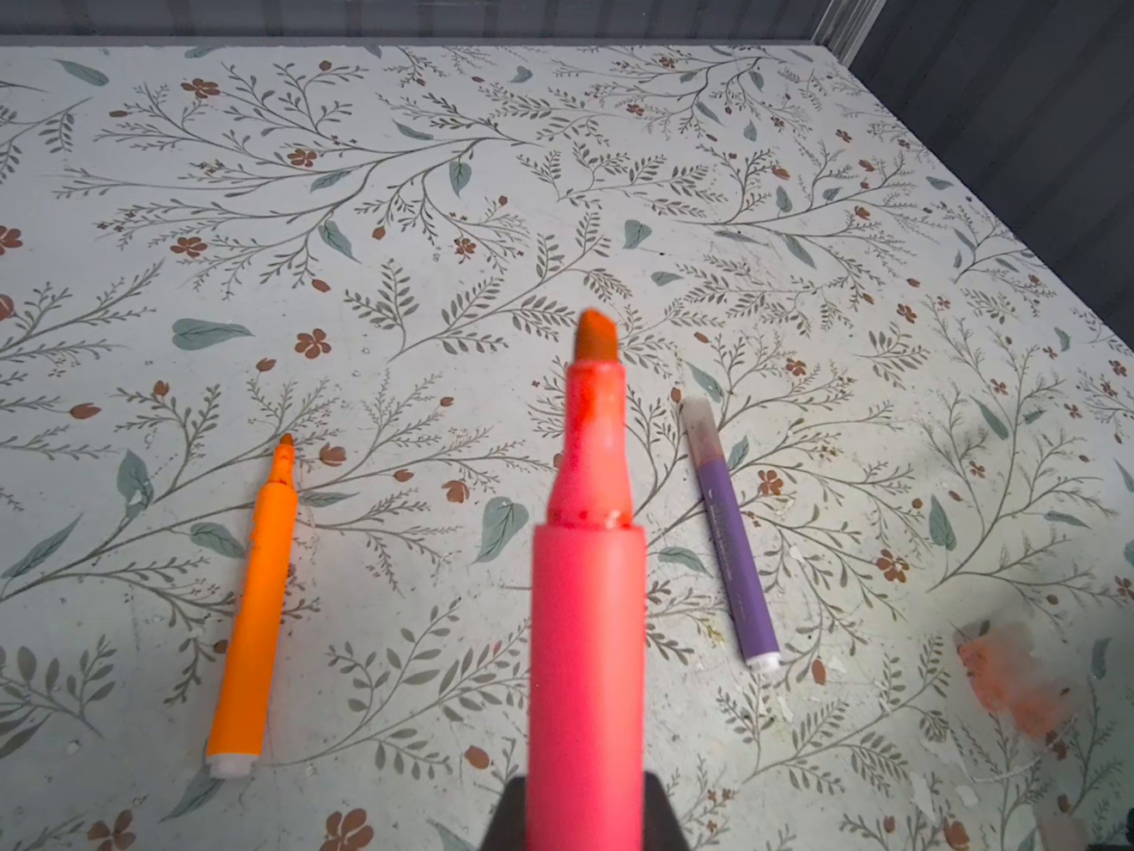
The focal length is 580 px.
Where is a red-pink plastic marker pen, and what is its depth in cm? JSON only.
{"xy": [587, 701], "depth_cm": 6.8}
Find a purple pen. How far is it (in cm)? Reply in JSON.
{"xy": [746, 603], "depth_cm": 26.2}
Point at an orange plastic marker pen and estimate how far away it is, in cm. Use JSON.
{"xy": [248, 668], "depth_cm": 19.7}
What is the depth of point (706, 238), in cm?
40.4
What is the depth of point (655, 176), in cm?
42.3
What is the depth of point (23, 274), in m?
0.259
